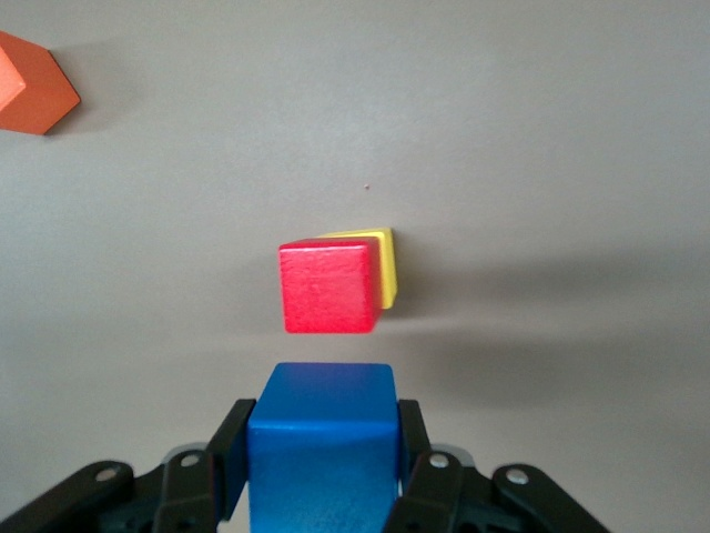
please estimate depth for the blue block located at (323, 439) 141 mm.
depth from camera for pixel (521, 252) 302 mm.
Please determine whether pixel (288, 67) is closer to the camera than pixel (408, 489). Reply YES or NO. NO.
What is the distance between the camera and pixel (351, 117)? 307 mm.
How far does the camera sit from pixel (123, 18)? 325 mm.
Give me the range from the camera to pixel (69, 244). 364 mm.
